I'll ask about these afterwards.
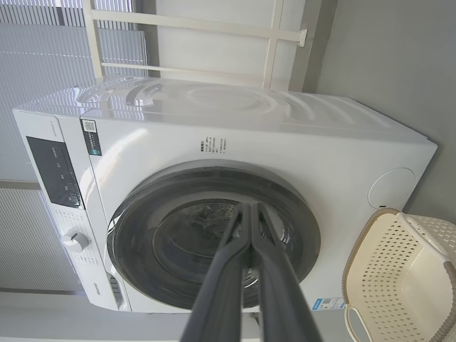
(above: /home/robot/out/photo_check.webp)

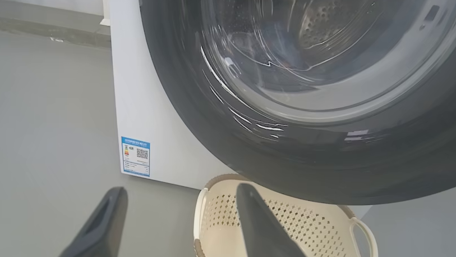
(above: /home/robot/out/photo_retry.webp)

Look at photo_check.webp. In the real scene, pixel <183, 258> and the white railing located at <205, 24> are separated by 922 millimetres, point to point.
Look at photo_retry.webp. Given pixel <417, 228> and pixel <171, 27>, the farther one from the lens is pixel <417, 228>.
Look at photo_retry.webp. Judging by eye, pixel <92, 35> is 1175 millimetres from the camera.
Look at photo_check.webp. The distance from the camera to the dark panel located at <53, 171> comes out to 453 millimetres.
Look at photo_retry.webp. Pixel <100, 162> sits 661 millimetres from the camera.
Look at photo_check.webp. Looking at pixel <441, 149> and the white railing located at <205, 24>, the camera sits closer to pixel <441, 149>.
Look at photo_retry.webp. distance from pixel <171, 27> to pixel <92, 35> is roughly 968 millimetres
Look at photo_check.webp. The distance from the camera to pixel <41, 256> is 1886 millimetres.
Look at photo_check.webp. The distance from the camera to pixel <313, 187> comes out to 458 millimetres.
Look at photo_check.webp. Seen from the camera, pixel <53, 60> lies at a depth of 1175 millimetres.
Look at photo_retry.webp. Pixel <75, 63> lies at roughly 1062 millimetres from the camera.
